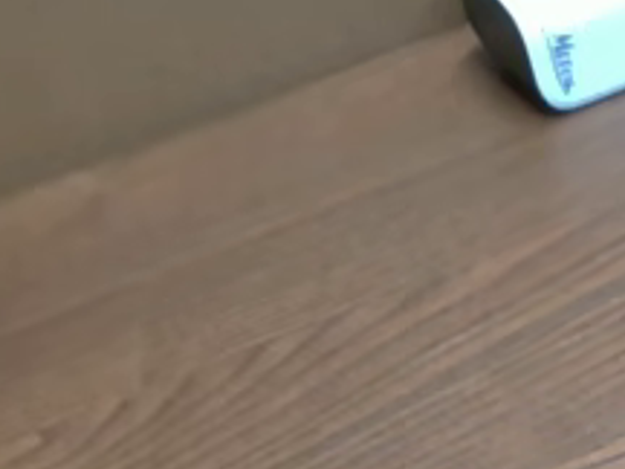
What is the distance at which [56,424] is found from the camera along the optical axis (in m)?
0.407

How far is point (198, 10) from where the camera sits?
23.97 inches

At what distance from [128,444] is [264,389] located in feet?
0.191

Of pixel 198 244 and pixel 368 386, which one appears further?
pixel 198 244

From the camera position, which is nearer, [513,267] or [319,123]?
[513,267]

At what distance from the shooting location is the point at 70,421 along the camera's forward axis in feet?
1.332

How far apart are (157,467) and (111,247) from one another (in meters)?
0.183

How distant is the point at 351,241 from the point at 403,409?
0.120 metres

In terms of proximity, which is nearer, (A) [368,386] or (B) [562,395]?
(B) [562,395]

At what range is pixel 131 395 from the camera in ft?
1.340

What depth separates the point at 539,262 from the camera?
397 mm

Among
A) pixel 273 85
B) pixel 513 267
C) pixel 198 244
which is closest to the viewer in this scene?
pixel 513 267

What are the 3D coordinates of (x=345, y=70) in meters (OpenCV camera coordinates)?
(0.022, -0.110, 0.623)

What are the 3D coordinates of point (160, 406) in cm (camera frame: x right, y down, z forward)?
(-6.3, 7.1, 39.5)

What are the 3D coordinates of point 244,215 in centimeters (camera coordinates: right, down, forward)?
(-3.7, -1.1, 50.5)

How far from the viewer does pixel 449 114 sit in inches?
20.84

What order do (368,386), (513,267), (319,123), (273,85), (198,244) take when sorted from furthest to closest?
1. (273,85)
2. (319,123)
3. (198,244)
4. (513,267)
5. (368,386)

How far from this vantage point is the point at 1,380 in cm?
44.7

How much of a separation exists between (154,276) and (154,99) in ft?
0.623

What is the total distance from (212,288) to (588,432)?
20.4cm

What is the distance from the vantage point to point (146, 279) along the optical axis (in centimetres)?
48.2

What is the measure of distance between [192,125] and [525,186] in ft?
0.911

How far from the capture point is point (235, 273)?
1.513 feet
